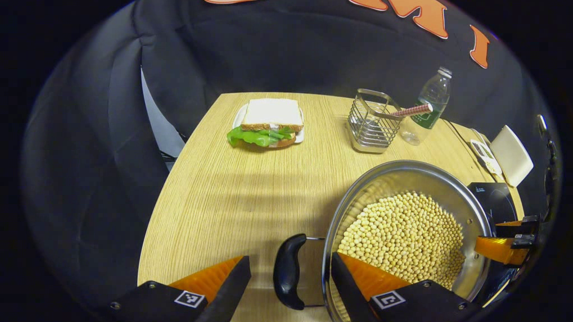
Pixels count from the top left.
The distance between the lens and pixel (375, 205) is 20.1 centimeters.
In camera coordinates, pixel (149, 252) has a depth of 14.9 centimeters.
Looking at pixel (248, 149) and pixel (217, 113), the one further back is pixel (217, 113).
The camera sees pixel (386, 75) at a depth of 41.9 centimeters.
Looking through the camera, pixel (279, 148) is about 29.0 centimeters away.
